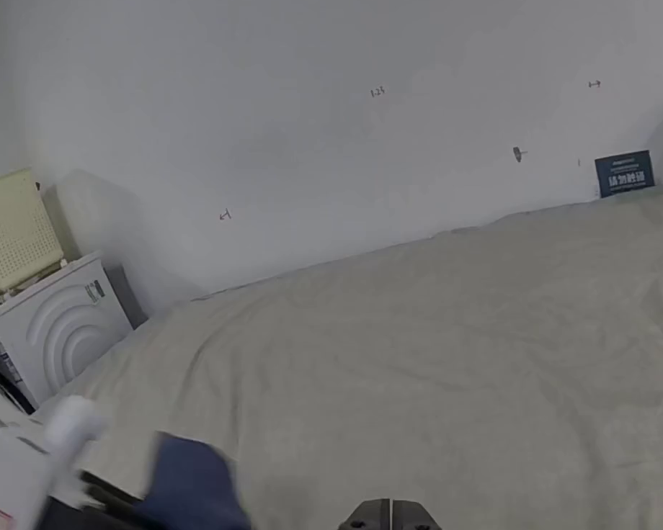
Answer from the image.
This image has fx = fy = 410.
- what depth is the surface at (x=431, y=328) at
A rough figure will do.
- 61 centimeters.
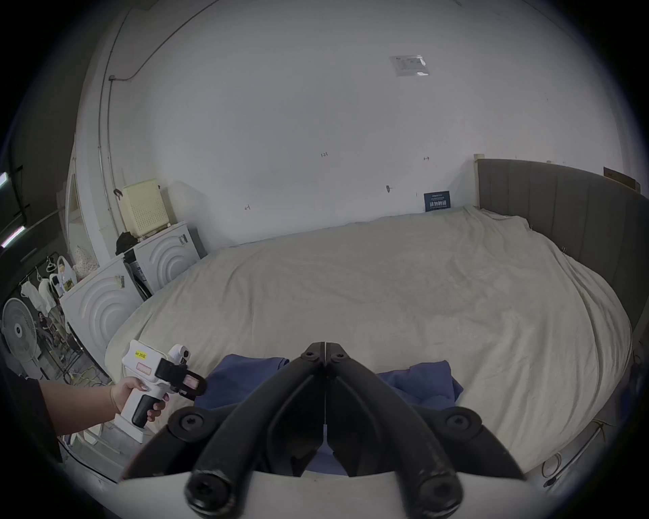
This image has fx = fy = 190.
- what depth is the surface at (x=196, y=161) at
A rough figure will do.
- 118 centimeters.
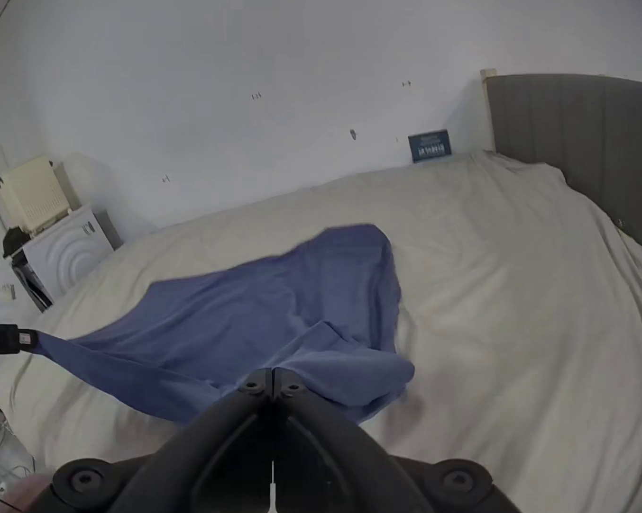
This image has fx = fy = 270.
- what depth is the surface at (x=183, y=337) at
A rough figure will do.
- 44 centimeters.
